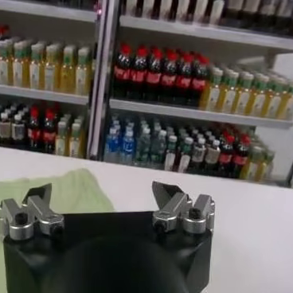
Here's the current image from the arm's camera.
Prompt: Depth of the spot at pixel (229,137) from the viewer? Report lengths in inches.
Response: 53.4 inches

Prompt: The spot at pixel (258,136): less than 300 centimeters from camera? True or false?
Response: true

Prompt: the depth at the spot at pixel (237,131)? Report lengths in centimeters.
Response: 146.9 centimeters

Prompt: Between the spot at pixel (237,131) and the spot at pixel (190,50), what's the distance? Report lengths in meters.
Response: 0.498 meters

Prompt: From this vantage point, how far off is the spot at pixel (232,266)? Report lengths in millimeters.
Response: 308 millimeters

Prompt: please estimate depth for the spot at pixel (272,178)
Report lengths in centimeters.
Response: 144.4 centimeters

